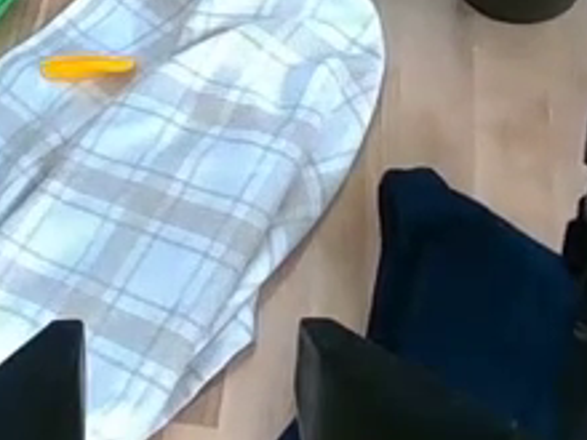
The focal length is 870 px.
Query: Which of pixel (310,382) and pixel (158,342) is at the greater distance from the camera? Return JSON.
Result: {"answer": "pixel (158,342)"}
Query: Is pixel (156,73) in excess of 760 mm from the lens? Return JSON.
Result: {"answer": false}
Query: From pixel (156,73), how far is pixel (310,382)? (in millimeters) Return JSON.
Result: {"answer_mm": 489}
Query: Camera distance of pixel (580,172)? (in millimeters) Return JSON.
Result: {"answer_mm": 564}
